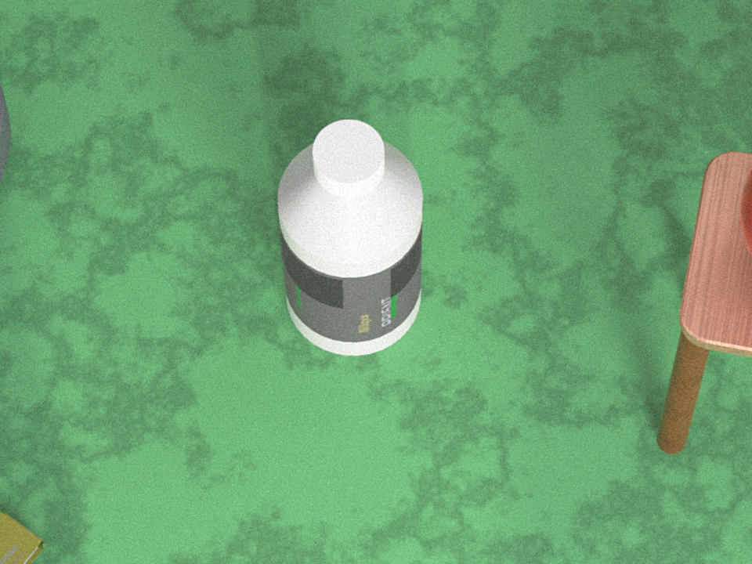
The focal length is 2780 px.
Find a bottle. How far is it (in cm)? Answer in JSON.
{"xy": [351, 240], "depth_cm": 118.3}
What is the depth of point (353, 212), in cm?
117.6
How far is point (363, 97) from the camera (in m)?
1.336
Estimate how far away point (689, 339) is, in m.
1.143
